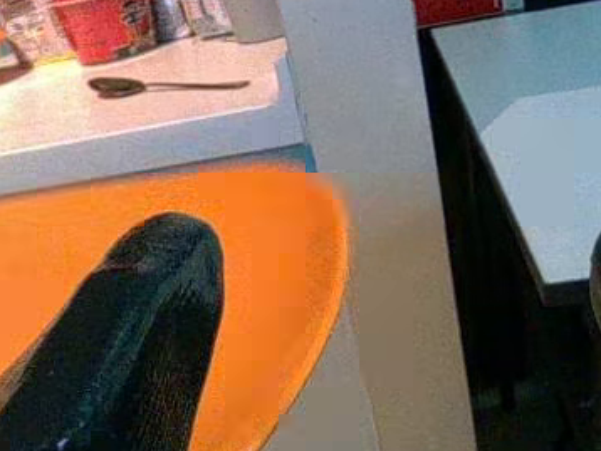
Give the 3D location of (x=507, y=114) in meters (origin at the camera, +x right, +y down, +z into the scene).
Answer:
(0.196, -0.104, 0.624)

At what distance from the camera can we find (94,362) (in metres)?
0.07

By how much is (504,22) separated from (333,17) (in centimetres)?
55.0

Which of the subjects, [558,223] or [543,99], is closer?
[558,223]

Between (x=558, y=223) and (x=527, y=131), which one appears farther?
(x=527, y=131)

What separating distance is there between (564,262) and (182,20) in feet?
2.27

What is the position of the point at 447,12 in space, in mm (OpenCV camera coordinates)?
(225, -326, 1012)

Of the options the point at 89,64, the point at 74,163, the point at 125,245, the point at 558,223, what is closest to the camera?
the point at 125,245

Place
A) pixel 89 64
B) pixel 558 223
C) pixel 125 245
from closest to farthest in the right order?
1. pixel 125 245
2. pixel 558 223
3. pixel 89 64

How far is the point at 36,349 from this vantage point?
75 mm

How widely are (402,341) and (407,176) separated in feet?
0.55

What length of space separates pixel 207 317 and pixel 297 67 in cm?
42.9

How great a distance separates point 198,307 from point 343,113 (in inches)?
17.29

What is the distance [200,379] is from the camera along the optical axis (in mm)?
94

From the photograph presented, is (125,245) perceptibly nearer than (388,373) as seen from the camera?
Yes

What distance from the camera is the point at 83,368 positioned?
67mm

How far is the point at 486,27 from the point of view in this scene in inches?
36.76

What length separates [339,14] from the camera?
481 millimetres

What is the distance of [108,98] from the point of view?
0.69 metres

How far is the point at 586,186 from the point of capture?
470 mm

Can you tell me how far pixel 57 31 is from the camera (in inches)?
38.25

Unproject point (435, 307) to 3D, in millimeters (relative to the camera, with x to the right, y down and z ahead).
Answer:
(120, 73, 600)

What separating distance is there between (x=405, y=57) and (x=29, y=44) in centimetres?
68.9
